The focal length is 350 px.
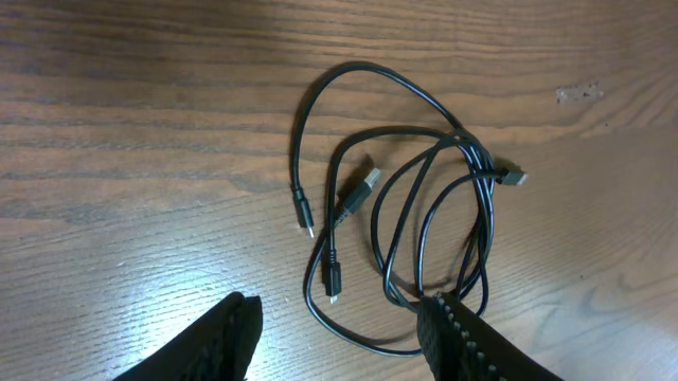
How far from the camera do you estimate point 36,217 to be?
0.159 meters

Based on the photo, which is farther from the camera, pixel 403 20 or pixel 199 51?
pixel 403 20

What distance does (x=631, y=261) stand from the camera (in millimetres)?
445

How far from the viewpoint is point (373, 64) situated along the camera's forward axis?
23.0cm

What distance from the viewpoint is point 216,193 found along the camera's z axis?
7.70 inches

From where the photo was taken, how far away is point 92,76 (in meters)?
0.163

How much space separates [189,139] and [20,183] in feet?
0.246

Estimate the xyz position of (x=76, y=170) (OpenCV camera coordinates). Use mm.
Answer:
(-128, -10, 164)

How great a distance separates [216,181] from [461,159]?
190mm

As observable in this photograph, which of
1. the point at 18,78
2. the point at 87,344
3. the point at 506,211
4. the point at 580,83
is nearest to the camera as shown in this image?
the point at 18,78

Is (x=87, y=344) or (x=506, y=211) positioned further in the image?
(x=506, y=211)

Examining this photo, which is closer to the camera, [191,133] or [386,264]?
[191,133]

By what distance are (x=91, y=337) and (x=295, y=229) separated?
0.120 m

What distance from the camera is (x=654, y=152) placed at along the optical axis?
17.17 inches

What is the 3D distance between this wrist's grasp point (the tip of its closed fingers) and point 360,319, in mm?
169

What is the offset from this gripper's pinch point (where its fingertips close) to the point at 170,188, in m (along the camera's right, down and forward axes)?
(-0.091, -0.035, 0.089)

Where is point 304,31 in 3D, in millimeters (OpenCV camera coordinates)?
(-22, -97, 208)

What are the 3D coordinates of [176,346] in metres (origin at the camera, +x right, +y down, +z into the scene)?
(-0.031, 0.029, 0.064)

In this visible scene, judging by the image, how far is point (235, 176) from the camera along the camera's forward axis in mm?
199

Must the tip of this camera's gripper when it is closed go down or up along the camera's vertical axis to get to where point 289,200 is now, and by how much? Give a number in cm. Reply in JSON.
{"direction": "up", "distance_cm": 2.8}

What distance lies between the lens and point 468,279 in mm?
294

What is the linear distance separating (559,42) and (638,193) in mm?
246

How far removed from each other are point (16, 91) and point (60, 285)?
92 mm

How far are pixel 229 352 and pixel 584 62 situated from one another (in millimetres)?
413

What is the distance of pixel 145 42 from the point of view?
171 millimetres

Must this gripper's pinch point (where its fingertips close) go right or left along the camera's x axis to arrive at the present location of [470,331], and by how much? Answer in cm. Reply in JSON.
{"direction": "right", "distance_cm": 2.8}

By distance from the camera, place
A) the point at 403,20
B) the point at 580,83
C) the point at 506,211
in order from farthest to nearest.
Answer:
the point at 580,83
the point at 506,211
the point at 403,20
